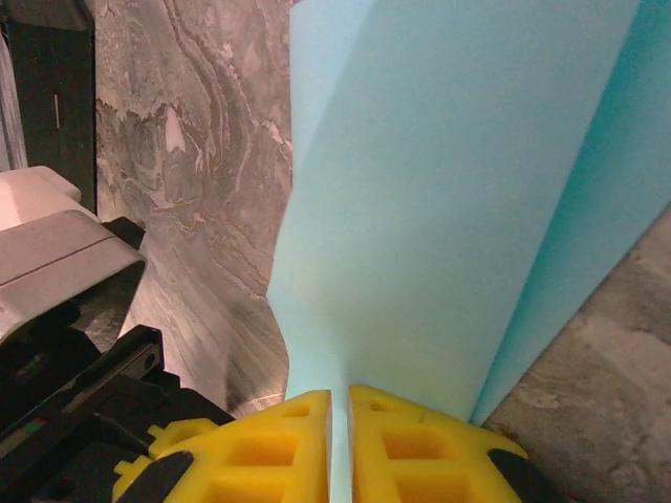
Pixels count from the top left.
Input: Depth reading at the spot at (265, 88)? Tell me briefly.
Output: The camera is separated from the spot at (265, 88) by 10.7 cm.
Input: Check: the spot at (210, 263) nearer than 10 cm to camera? Answer yes or no.
Output: no
Input: the camera and the spot at (77, 131) more than 10 cm apart? Answer yes or no.
Output: yes
